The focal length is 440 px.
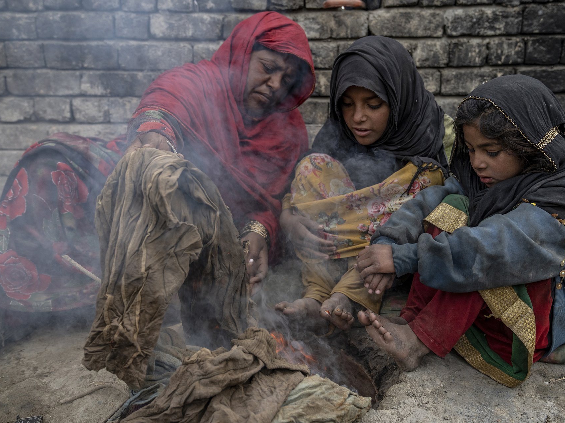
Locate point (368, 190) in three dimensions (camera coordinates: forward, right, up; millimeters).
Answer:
(2829, 561, 139)

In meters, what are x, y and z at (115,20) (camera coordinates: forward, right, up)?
(4.28, -1.62, 1.85)

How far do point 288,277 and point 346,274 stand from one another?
0.58m

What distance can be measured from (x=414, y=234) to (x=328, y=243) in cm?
61

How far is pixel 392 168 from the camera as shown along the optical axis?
2910mm

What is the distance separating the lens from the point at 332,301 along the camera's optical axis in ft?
8.44

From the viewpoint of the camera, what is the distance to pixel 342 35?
420 centimetres

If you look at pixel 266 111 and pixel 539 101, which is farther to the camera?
pixel 266 111

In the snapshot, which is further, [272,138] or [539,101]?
[272,138]

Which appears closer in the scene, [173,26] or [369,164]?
[369,164]

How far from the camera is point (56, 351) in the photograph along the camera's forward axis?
2.62 meters

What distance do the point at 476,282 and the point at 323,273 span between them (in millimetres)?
1087

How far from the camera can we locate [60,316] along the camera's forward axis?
290 cm

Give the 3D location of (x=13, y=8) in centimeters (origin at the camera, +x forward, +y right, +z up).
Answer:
(430, -260, 197)

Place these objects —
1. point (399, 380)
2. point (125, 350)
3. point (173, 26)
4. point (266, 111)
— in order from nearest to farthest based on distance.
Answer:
point (125, 350) < point (399, 380) < point (266, 111) < point (173, 26)

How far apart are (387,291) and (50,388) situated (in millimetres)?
1969

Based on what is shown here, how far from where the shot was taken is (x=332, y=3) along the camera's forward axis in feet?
13.3

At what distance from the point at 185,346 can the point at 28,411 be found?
81 cm

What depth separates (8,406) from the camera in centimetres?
215

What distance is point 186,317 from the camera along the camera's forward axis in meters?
2.12

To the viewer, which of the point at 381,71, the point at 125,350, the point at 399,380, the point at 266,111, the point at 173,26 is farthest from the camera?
the point at 173,26

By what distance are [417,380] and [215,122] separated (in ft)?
7.10

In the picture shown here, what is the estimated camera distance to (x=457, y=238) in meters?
2.05
